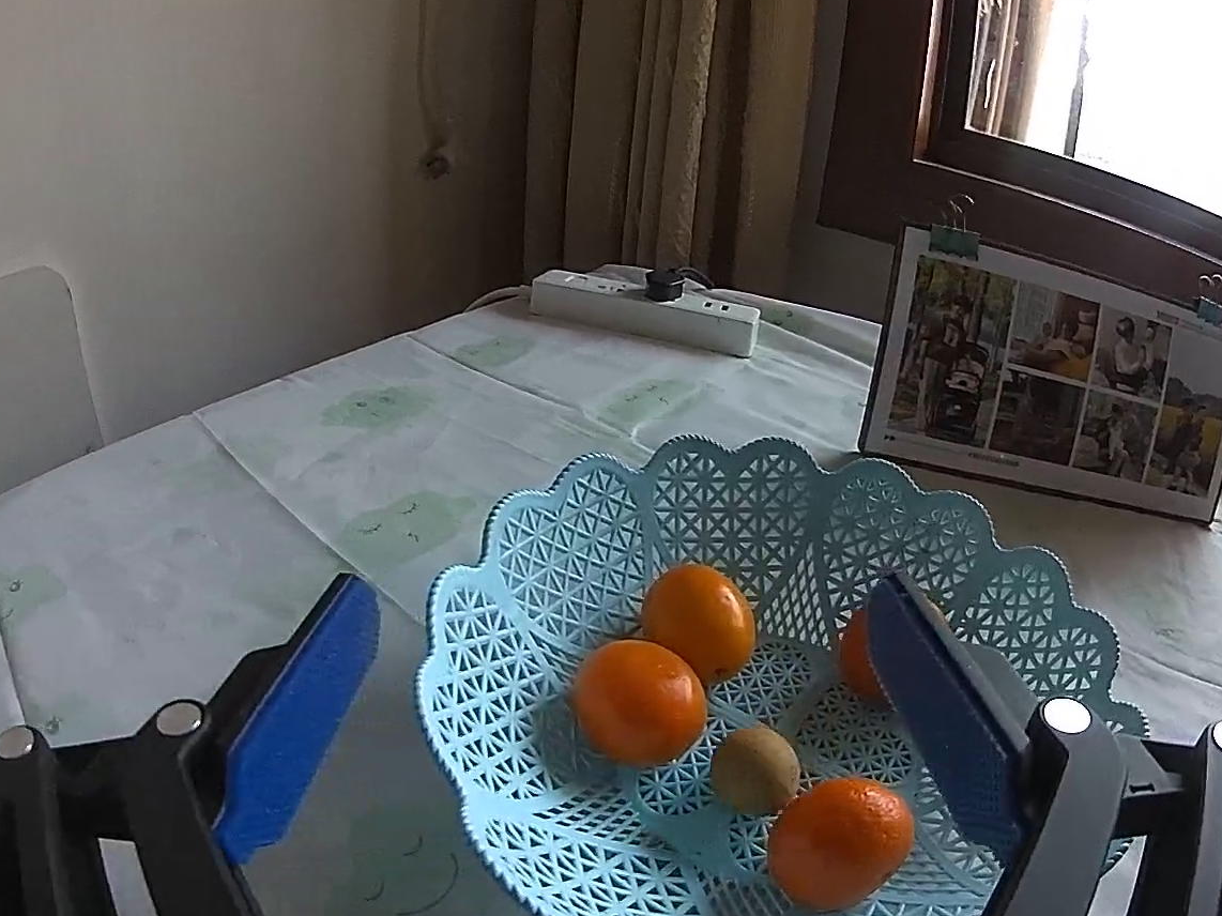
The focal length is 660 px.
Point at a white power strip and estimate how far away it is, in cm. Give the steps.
Pixel: (721, 326)
Edge pixels: (531, 284), (756, 331)
Size in pixels = √((756 − 531)² + (331 − 284)²) = 230 px
Physical size ≈ 18.8 cm
Distance from the camera = focal length × physical size ÷ size in pixels = 660 × 18.8 ÷ 230 = 53.9 cm
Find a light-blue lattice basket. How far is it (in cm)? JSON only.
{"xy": [632, 863], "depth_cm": 14.4}
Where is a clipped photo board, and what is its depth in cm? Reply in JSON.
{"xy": [1019, 370], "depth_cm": 35.2}
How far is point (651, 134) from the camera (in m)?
0.757
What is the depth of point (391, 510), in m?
0.288
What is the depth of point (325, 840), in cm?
14.3
